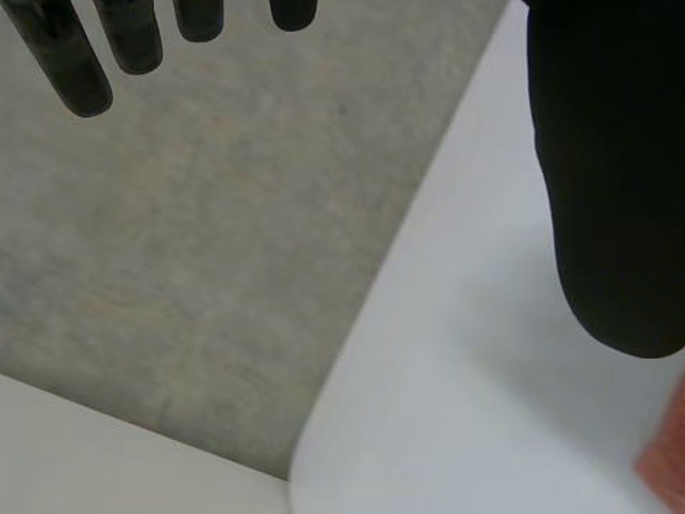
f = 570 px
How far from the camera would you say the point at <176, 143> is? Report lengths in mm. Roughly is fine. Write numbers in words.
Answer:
five hundred fifteen millimetres
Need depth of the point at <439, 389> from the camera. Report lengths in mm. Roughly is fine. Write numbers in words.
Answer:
three hundred fifty-five millimetres
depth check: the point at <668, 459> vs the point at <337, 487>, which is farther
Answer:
the point at <337, 487>
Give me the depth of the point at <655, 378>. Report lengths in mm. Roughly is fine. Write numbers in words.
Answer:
two hundred twelve millimetres
